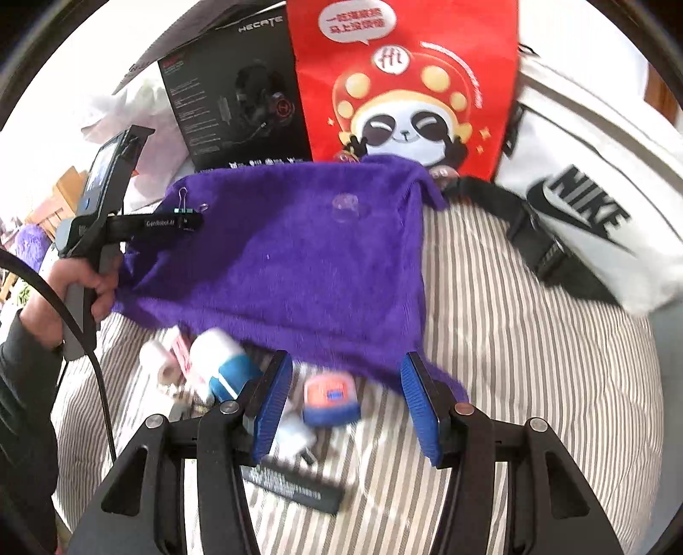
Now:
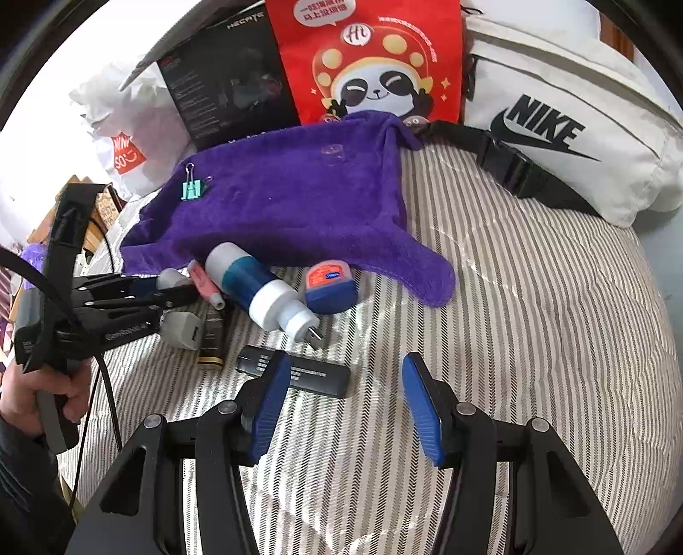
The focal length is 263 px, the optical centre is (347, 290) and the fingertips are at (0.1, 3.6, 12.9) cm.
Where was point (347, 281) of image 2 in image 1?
[350, 404]
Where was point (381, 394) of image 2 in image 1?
[374, 512]
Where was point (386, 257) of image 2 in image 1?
[395, 373]
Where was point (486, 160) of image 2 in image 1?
[518, 237]
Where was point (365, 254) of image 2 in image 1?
[371, 365]
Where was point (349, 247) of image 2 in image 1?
[355, 355]
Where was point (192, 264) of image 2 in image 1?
[175, 333]
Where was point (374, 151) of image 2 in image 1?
[394, 210]
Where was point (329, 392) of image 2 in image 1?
[322, 508]
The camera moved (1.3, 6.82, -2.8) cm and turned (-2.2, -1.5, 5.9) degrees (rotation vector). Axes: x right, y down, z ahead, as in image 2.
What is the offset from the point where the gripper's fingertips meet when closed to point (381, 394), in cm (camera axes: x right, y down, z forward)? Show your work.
Same point in image 1: (374, 512)
Lens distortion: too large to triangulate
Estimated depth ≈ 15.3 cm
Right of the camera ≈ 2.1 cm
Down from the camera ≈ 6.4 cm
Offset = (right, down, depth) - fingertips = (2.1, 6.4, 15.3) - (0.1, 3.6, 12.9) = (2.0, 2.8, 2.4) cm
Between the fingers? no
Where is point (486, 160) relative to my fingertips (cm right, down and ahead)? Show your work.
Same point in image 1: (518, 237)
Lens distortion: too large to triangulate
Estimated depth ≈ 24.0 cm
Right of the camera ≈ 15.7 cm
Down from the camera ≈ -14.7 cm
Offset = (right, down, depth) - fingertips = (15.7, -14.7, 24.0) - (0.1, 3.6, 12.9) = (15.6, -18.3, 11.1) cm
Between the fingers? no
